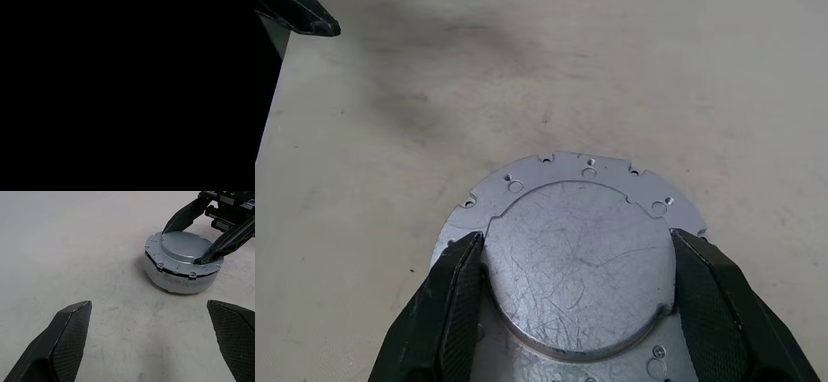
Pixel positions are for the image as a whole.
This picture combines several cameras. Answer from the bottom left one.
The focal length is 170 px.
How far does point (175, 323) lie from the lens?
170mm

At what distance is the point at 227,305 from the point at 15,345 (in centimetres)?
16.9

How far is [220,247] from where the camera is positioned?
168 millimetres

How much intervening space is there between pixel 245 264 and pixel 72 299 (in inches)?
9.75

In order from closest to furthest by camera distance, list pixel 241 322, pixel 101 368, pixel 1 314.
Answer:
pixel 241 322
pixel 101 368
pixel 1 314

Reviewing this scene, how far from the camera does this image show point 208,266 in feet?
0.565

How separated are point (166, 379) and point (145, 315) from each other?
6.3 centimetres

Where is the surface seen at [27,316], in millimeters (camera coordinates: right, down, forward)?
(-100, 30, 171)

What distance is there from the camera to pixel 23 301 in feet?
0.601

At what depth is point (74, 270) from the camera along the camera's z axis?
222 millimetres

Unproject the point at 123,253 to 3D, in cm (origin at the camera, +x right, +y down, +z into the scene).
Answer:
(-0.6, -4.8, 25.0)

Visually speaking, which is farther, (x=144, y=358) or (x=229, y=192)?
(x=229, y=192)

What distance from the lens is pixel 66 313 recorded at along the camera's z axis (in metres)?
0.075

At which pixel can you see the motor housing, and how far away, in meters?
(180, 279), 0.170 meters

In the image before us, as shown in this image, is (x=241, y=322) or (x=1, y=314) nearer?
(x=241, y=322)

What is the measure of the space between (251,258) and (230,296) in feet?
0.341

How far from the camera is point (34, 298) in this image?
0.614ft

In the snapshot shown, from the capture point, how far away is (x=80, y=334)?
81mm
